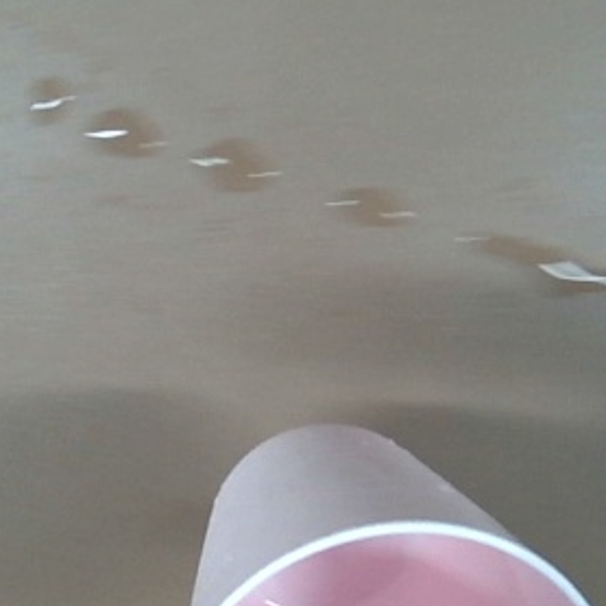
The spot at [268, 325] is 0.0cm above the table.
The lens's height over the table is 28.6cm.
